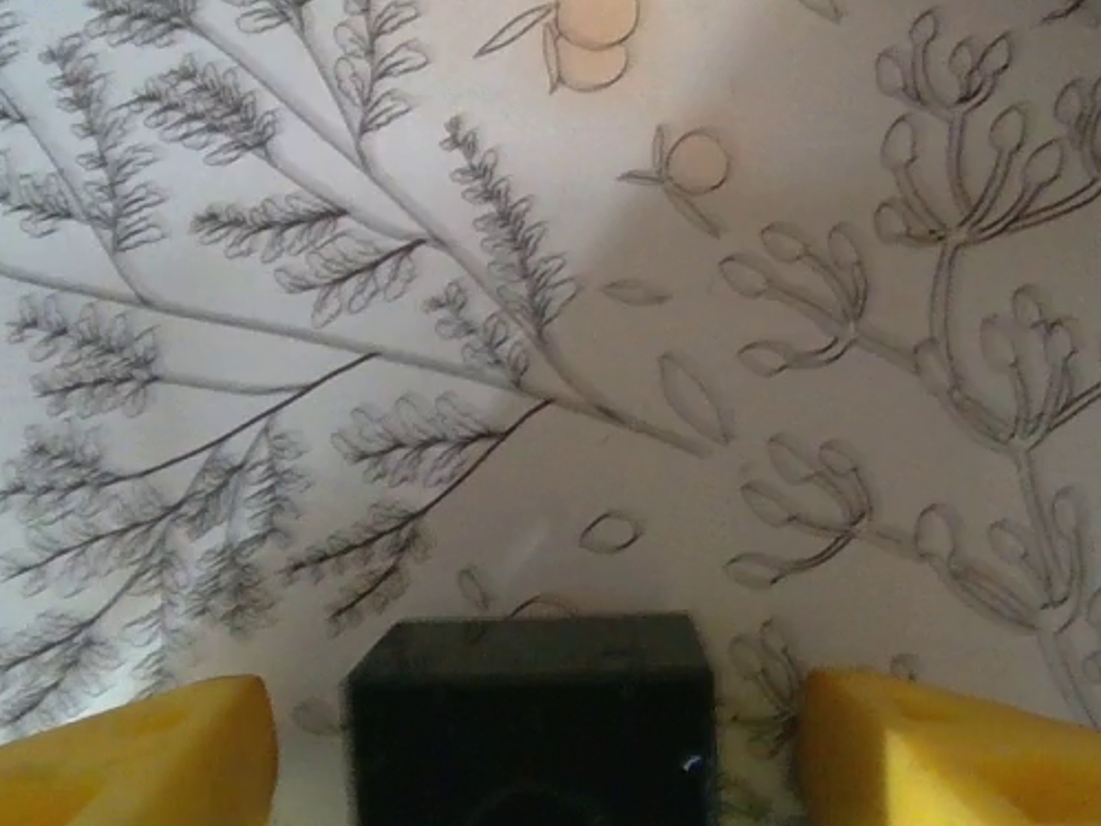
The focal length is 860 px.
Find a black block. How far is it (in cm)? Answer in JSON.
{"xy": [535, 758], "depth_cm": 7.3}
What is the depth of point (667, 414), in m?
0.094
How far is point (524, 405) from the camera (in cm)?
9.6
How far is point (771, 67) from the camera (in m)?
0.093
